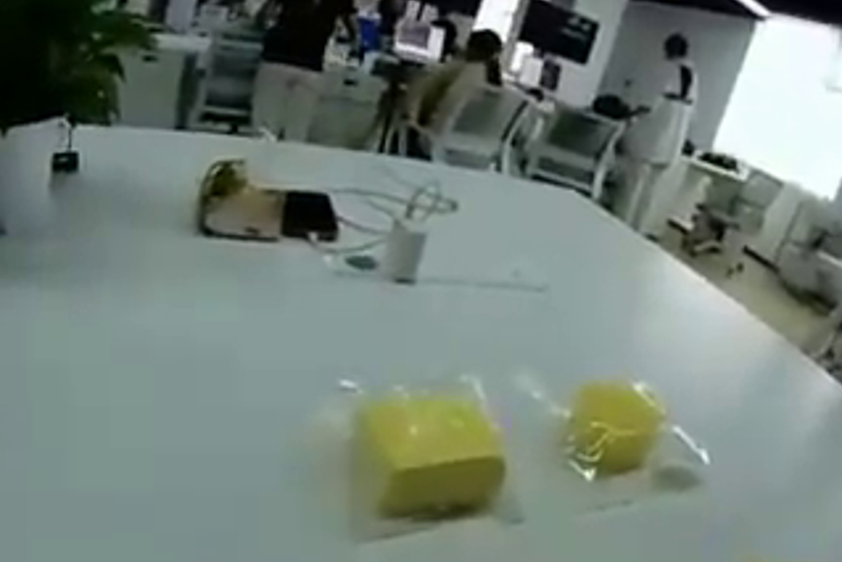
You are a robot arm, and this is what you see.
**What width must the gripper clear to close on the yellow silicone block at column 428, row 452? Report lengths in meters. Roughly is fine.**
0.09 m

